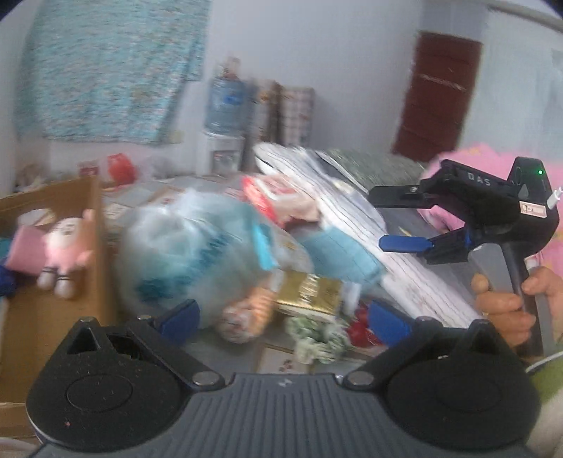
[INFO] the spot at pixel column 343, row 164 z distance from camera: 76 cm
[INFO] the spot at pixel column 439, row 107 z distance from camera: 211 cm
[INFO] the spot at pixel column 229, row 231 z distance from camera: 33 cm
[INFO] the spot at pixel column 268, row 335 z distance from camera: 31 cm
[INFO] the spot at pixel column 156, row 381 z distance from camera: 6 cm
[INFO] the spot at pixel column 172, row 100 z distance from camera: 151 cm
